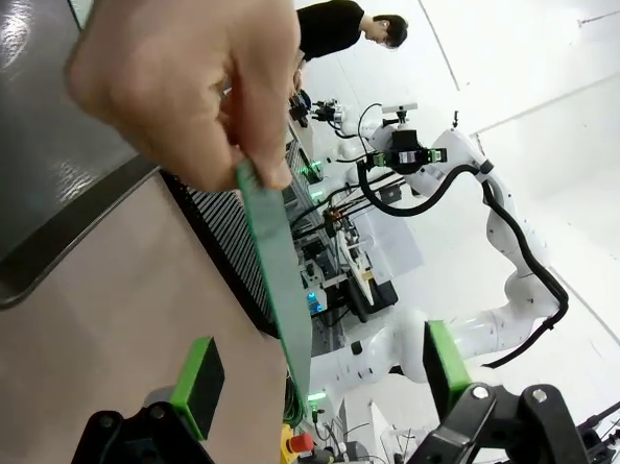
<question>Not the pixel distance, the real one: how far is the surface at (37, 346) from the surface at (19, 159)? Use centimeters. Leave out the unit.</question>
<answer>15</answer>
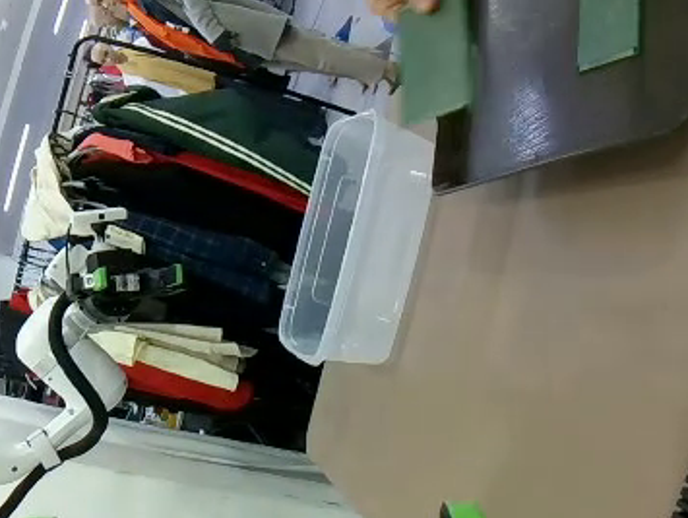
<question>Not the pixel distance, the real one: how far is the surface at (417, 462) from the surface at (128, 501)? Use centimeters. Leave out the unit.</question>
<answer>47</answer>
